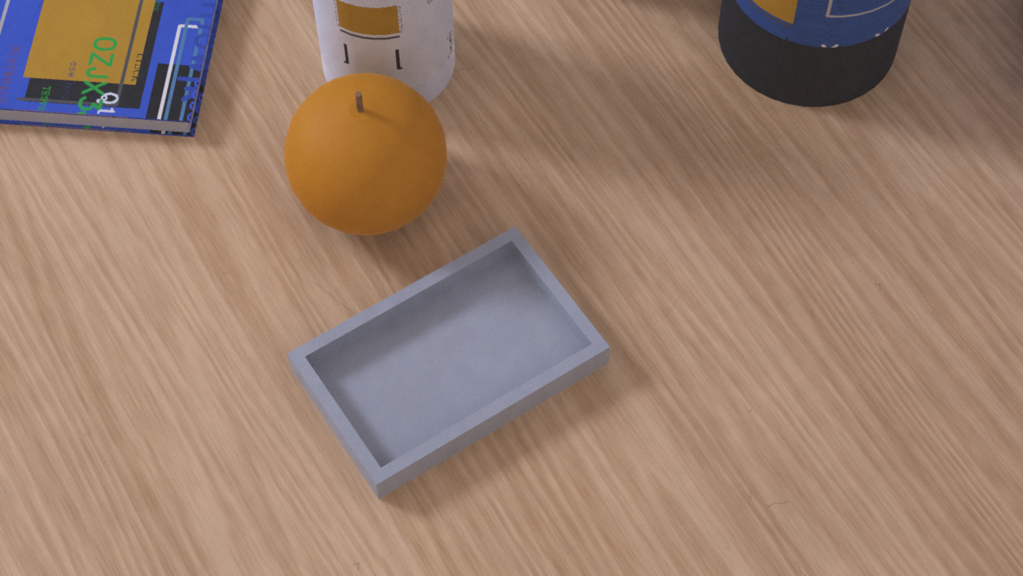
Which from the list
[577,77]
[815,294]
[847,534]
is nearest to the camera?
[847,534]

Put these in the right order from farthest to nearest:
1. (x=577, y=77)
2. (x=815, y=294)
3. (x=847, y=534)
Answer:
1. (x=577, y=77)
2. (x=815, y=294)
3. (x=847, y=534)

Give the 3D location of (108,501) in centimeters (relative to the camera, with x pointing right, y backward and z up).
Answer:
(-14.8, -67.9, -7.8)

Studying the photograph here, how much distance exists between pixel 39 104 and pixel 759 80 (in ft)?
0.970

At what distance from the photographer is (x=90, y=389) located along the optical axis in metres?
0.702

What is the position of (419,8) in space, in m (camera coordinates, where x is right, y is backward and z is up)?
(-0.035, -0.717, 0.108)

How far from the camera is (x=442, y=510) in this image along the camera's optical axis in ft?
2.220

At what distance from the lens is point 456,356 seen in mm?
706

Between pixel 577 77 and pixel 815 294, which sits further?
pixel 577 77

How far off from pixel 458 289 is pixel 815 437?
0.486 ft

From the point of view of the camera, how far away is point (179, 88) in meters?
0.761

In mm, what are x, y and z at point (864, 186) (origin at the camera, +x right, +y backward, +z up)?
(142, -748, 41)

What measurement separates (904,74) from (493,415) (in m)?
0.239

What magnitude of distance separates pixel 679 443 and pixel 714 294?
0.066 meters

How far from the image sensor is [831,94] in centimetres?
76.2

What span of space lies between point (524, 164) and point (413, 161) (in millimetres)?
71

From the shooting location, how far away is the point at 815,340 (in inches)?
28.03

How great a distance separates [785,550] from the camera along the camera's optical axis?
0.668 meters

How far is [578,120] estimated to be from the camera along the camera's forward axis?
0.765 meters

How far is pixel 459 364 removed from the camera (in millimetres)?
704

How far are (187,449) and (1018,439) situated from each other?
0.310 metres

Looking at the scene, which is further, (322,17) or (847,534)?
(322,17)

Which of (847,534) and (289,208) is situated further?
(289,208)
